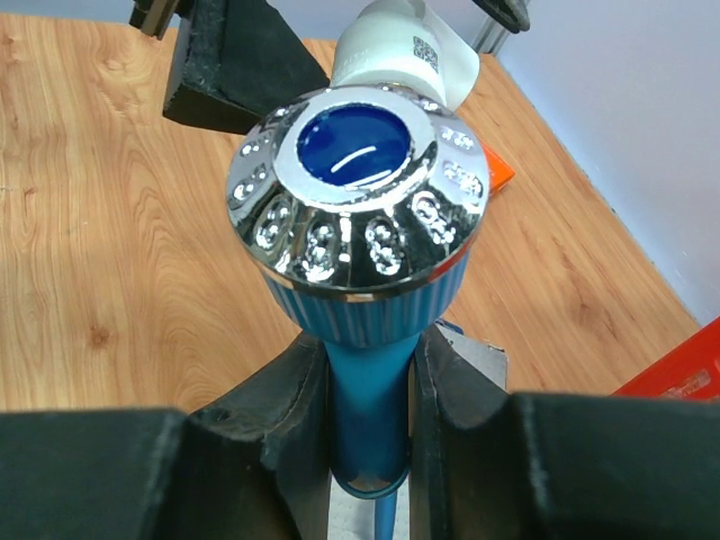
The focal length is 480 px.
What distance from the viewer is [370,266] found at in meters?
0.07

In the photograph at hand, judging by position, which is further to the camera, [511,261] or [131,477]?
[511,261]

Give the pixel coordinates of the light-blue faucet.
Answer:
[360,203]

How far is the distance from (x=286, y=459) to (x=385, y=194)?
41 mm

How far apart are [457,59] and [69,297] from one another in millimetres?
293

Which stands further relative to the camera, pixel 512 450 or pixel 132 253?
pixel 132 253

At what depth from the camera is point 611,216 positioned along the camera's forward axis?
0.61 metres

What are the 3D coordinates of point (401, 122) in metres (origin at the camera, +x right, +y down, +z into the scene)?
(0.007, -0.025, 0.081)

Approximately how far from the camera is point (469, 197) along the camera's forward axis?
0.251 ft

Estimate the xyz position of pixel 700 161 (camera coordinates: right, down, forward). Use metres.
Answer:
(0.393, -0.125, 0.543)

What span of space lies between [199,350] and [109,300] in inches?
2.75

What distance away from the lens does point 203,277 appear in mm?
367

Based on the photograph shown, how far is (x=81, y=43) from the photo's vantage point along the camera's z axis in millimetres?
459

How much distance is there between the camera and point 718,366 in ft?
0.82

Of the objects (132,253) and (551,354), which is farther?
(551,354)

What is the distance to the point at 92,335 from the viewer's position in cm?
31.7

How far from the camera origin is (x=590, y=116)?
648 millimetres

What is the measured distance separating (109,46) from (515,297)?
46.4 cm
